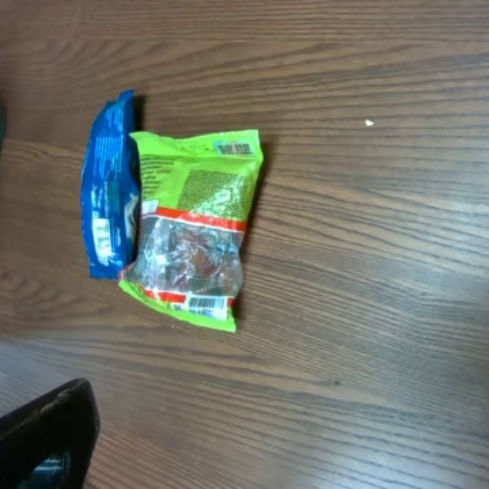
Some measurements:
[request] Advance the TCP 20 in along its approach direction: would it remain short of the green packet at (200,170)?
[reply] no
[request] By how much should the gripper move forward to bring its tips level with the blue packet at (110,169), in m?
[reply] around 0.34 m
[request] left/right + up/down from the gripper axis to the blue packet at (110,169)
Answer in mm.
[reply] left by 193 mm; down by 41 mm
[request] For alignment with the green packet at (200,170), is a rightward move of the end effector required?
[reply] no
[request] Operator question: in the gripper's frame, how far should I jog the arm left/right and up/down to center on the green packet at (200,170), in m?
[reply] left by 0.10 m; down by 0.03 m
